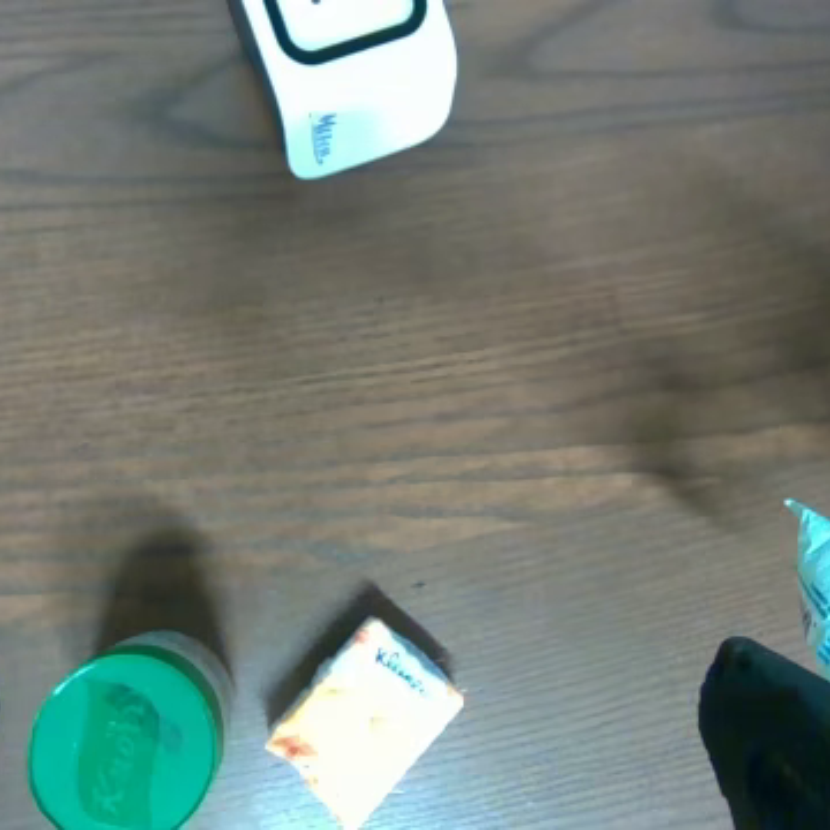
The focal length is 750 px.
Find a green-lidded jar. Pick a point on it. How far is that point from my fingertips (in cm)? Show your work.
Where the fingertips would meet: at (335, 680), depth ≈ 9.5 cm
Green-lidded jar: at (134, 715), depth ≈ 25.8 cm
Ahead = object depth - fingertip depth = 25.8 - 9.5 = 16.3 cm
Right of the fingertips ≈ -7.1 cm
Down from the fingertips ≈ 7.0 cm
Straight-line distance = √(ahead² + right² + down²) = √(16.3² + (-7.1)² + 7.0²) = 19.1 cm
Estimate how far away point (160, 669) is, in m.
0.261
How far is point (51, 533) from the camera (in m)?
0.349
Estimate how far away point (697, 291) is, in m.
0.395
